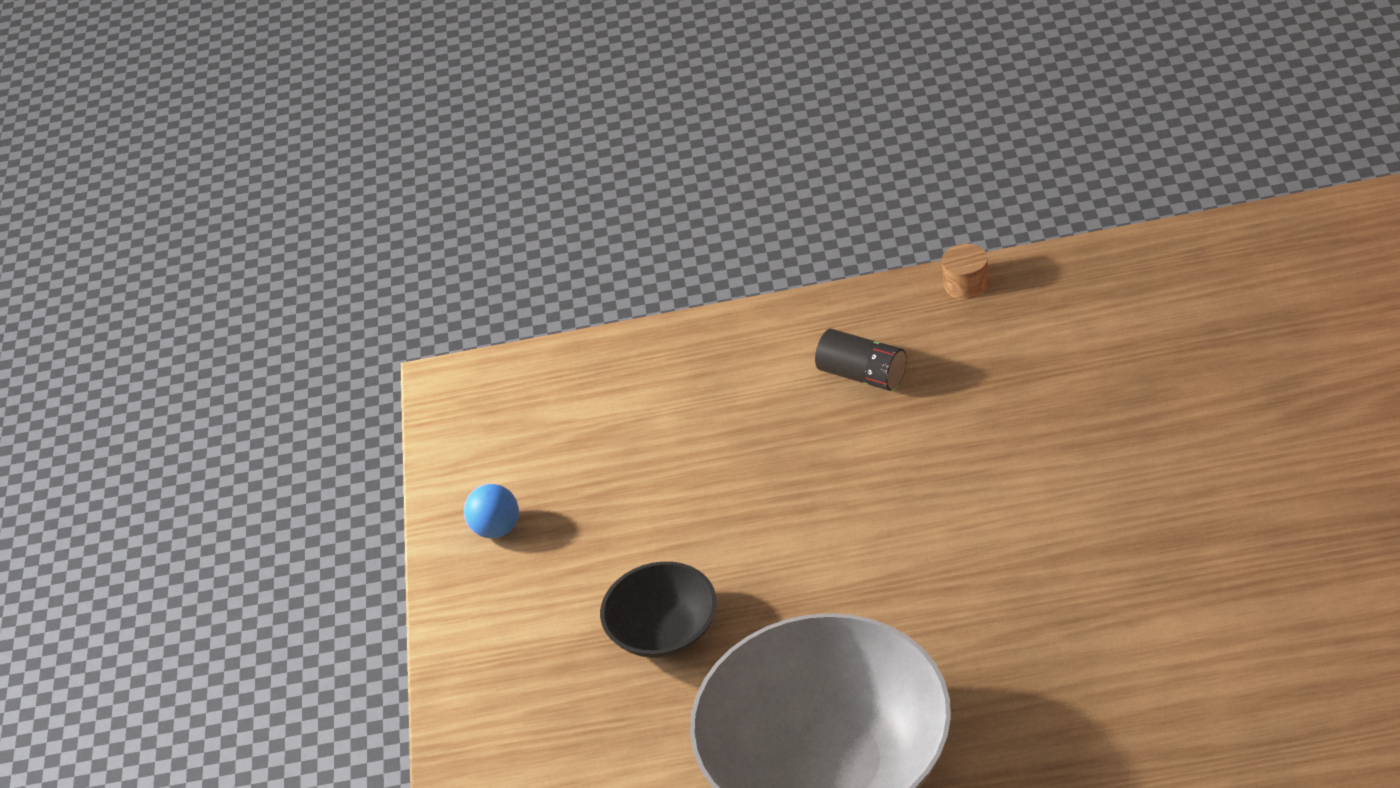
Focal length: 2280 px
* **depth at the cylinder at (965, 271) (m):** 1.75
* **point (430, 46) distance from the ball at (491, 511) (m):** 2.04
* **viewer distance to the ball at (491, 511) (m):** 1.64
